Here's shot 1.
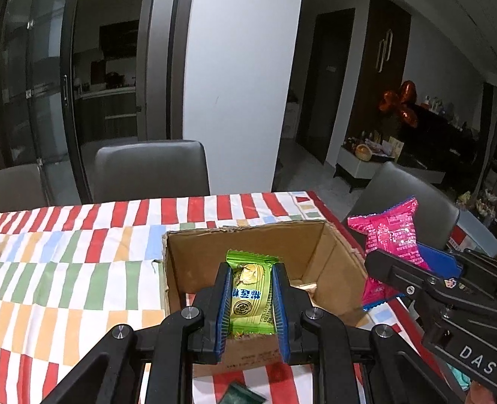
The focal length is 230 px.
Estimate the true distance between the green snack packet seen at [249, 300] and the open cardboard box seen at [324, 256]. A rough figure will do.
Looks like 0.26m.

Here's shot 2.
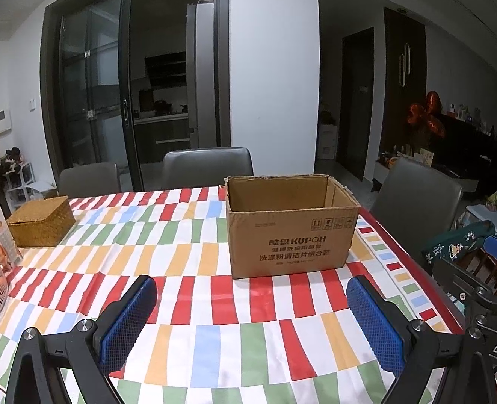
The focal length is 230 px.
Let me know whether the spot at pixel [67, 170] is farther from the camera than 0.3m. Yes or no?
yes

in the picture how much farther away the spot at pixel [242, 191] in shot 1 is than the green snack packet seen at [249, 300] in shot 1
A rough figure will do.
The gap is 1.45m.

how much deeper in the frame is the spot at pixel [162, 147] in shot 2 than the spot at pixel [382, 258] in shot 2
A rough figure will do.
That's about 2.90m.

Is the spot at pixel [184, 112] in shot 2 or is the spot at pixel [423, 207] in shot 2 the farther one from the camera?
the spot at pixel [184, 112] in shot 2

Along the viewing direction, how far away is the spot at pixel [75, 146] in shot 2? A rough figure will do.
Approximately 1.50m.

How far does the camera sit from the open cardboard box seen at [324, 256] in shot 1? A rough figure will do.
Roughly 0.33m.

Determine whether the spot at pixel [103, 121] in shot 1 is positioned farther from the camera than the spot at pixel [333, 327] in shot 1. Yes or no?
yes

